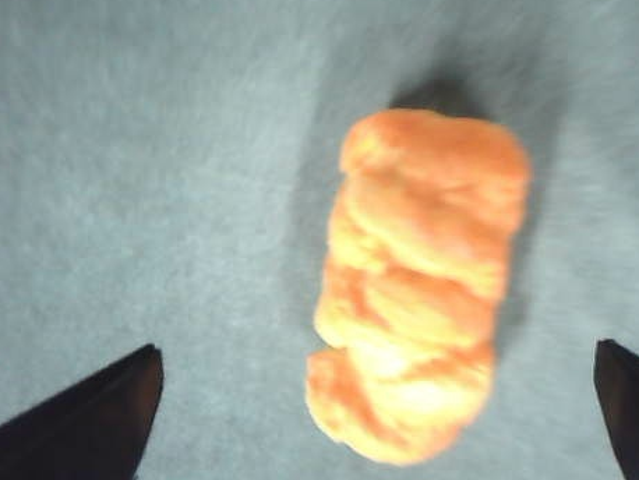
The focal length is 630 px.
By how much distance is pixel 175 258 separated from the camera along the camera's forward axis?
0.26m

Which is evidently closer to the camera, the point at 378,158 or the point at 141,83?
the point at 378,158

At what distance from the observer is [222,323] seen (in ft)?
0.83

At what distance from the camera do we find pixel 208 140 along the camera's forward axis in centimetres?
24.2

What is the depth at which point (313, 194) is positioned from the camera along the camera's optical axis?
0.765ft

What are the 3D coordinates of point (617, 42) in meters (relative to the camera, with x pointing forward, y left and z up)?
(0.192, -0.095, 0.063)

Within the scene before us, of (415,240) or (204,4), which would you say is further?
(204,4)

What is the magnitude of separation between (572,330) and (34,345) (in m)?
0.22

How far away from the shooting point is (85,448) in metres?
0.10

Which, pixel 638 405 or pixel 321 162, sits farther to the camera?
pixel 321 162

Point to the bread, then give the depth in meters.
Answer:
[416, 283], 0.185 meters

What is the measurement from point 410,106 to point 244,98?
6.2cm

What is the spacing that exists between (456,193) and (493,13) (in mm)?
68

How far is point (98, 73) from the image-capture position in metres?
0.25

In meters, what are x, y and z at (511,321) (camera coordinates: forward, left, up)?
(0.219, -0.068, -0.029)

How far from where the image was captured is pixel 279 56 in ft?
0.75

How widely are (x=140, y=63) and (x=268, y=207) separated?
2.90 inches

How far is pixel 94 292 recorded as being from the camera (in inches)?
10.60
